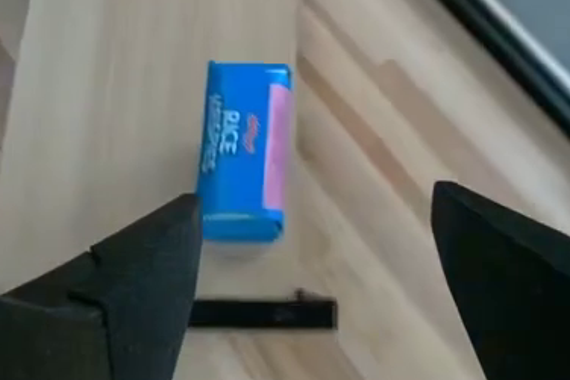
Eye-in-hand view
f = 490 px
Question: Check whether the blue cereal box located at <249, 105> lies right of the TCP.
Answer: no

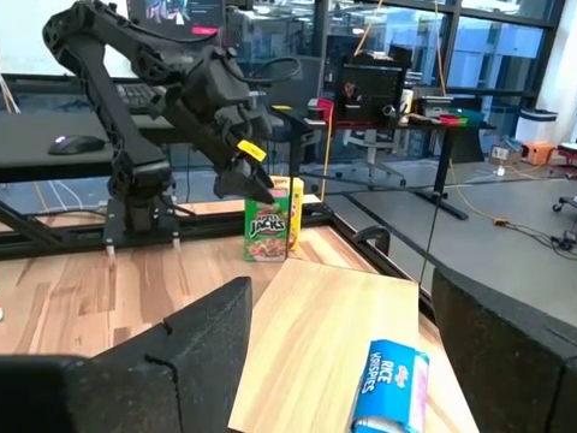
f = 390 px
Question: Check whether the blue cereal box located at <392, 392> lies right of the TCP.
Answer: yes

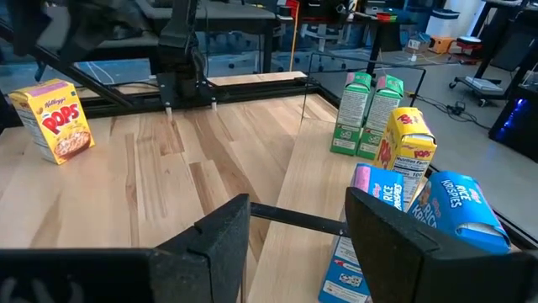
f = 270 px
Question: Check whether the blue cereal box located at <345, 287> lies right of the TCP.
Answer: yes

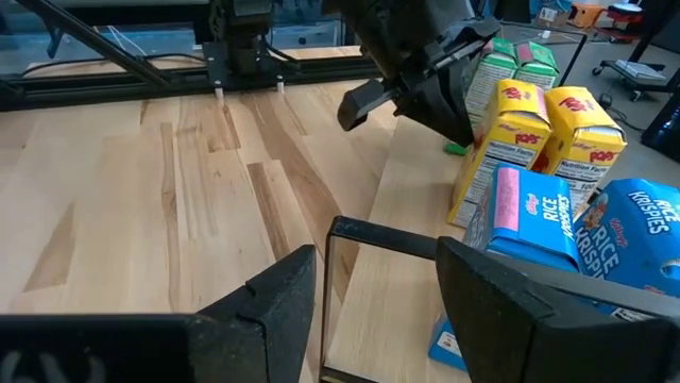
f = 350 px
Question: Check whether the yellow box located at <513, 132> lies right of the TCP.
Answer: yes

